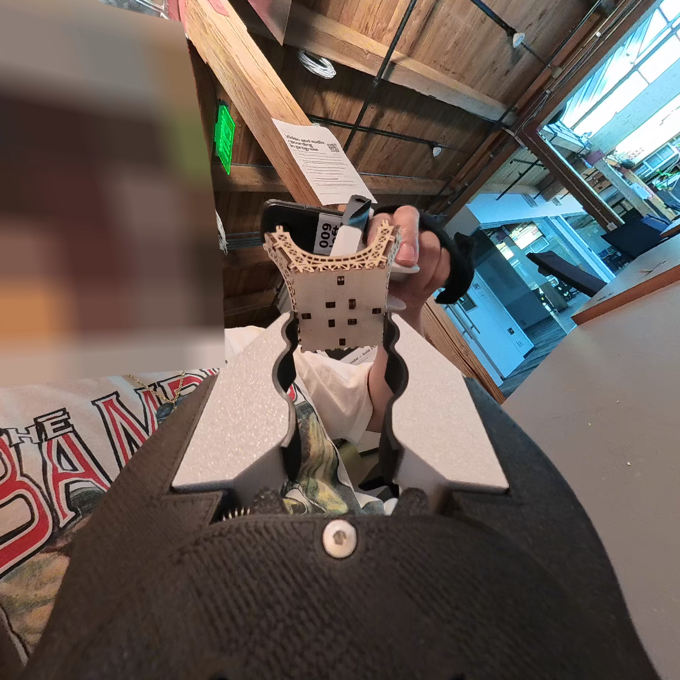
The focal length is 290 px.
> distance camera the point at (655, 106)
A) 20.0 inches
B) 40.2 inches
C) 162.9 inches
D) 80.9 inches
C) 162.9 inches
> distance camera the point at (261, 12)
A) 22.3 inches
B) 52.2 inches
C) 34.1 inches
B) 52.2 inches
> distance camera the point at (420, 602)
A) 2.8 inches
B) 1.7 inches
B) 1.7 inches
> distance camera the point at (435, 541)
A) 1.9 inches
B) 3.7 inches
A) 1.9 inches
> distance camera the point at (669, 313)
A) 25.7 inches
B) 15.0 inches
B) 15.0 inches
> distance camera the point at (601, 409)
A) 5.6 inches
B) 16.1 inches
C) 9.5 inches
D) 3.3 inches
C) 9.5 inches
